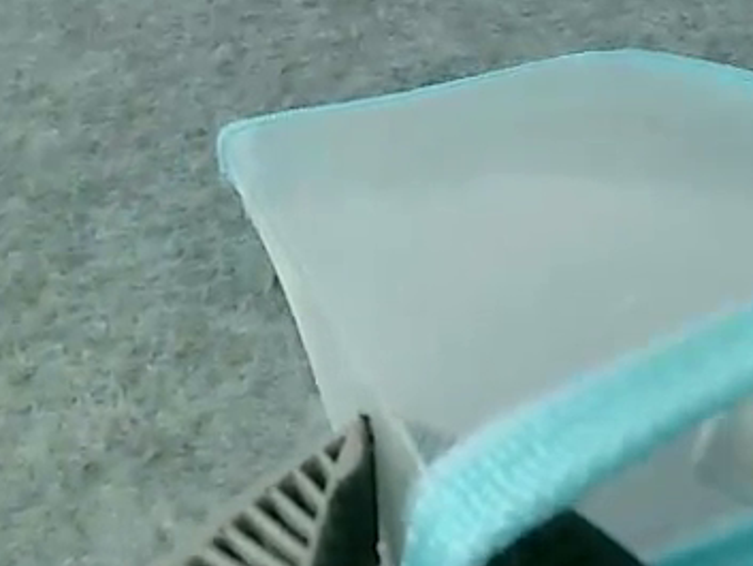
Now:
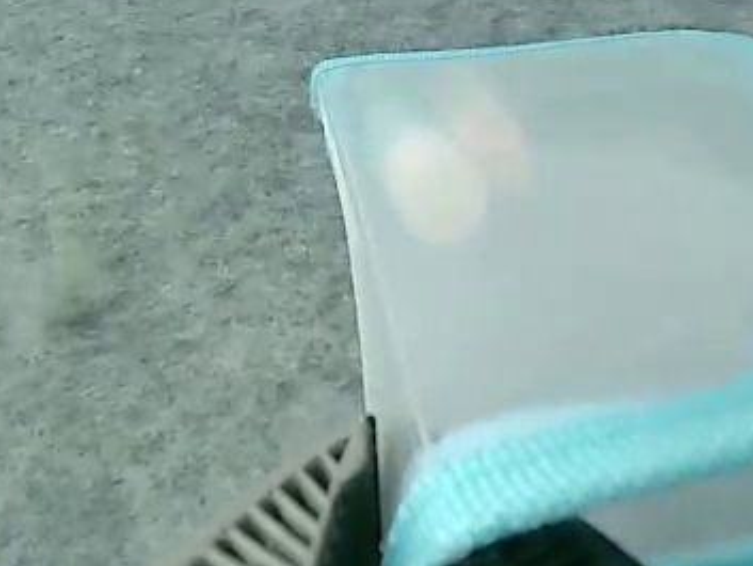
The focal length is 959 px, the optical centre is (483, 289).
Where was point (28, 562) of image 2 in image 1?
out of view
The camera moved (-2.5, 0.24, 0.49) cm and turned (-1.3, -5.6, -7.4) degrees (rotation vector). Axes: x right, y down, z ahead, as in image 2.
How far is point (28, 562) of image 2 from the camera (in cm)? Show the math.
In image 1: out of view, so can't triangulate
Depth ≈ 20.3 cm
